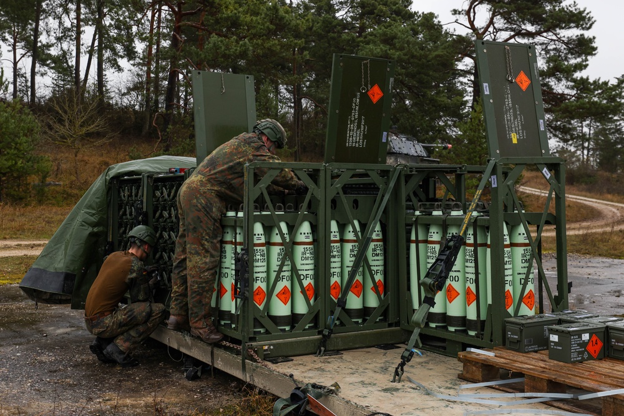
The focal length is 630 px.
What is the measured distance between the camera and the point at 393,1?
35812 mm

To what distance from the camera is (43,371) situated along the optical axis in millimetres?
6754

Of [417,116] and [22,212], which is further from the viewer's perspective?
[417,116]

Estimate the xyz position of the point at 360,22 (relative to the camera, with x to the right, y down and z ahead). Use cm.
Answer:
(275, -1044, 3534)

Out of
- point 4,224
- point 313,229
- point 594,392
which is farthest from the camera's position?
point 4,224

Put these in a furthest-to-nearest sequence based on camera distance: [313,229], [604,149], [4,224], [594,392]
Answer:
[604,149], [4,224], [313,229], [594,392]

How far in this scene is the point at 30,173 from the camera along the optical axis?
2759 centimetres

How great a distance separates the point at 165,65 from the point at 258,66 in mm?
6763

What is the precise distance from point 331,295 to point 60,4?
41307 mm

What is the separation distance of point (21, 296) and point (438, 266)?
8.99 meters

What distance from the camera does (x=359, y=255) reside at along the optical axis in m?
6.08

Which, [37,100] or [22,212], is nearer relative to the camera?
[22,212]

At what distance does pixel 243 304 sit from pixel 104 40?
4028 cm

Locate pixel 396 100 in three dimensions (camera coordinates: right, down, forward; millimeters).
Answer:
(4681, -5976, 34844)

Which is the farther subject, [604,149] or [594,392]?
[604,149]

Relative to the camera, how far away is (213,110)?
7.45 m

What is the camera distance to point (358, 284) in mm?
6250

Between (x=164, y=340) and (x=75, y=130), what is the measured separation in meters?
28.9

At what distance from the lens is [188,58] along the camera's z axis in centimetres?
2641

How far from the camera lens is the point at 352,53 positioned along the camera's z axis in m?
33.6

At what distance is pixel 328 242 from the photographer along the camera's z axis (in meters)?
6.04

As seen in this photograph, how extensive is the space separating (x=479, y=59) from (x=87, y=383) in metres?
4.88

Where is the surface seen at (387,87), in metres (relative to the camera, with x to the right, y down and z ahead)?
(0.80, -1.28, 6.70)
